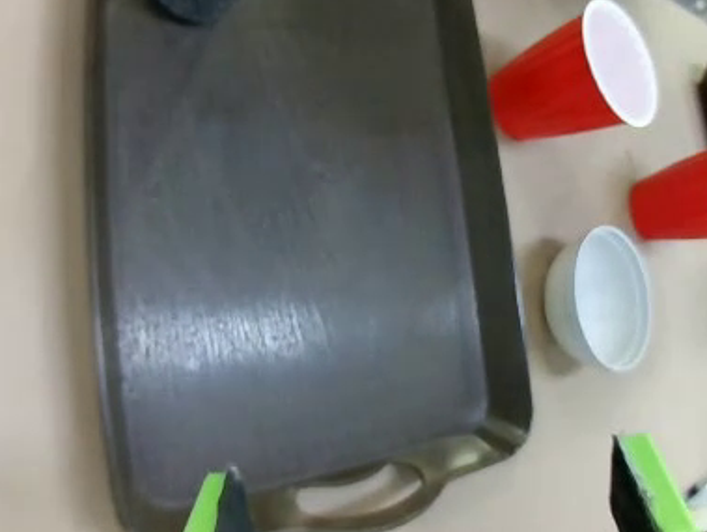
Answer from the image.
**Question:** Depth of point x=94, y=124 from the viewer? No need to be exact.
**Answer:** Roughly 31 centimeters from the viewpoint.

**Question:** camera to point x=282, y=236 distance pls
No need to be exact.
**Answer:** Estimated at 38 centimeters.

**Question:** what is distance of point x=131, y=152 to the camera
No need to be exact.
**Answer:** It's about 33 centimeters away.

**Question:** How far is point x=273, y=182 from me, looking through this camera? No need to be exact.
**Answer:** It's roughly 38 centimeters from the lens.

